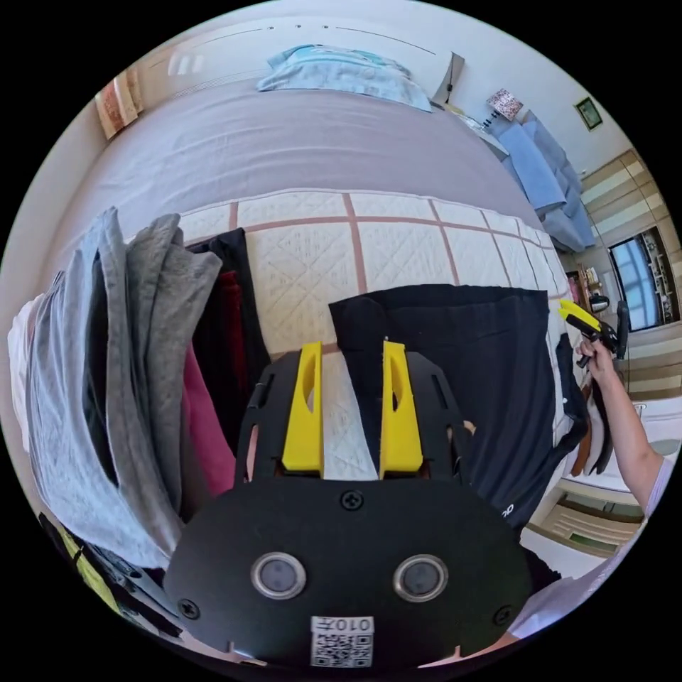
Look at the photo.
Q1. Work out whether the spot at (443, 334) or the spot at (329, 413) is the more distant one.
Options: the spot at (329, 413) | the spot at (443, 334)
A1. the spot at (443, 334)

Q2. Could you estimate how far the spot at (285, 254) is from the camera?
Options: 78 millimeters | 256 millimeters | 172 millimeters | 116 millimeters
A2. 256 millimeters

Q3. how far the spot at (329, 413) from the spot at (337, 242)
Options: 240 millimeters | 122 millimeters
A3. 240 millimeters

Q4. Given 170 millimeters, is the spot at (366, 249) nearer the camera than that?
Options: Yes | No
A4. No

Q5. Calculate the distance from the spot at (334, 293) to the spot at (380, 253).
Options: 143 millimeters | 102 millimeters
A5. 102 millimeters

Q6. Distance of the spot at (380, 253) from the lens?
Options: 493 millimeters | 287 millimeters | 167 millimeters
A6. 287 millimeters

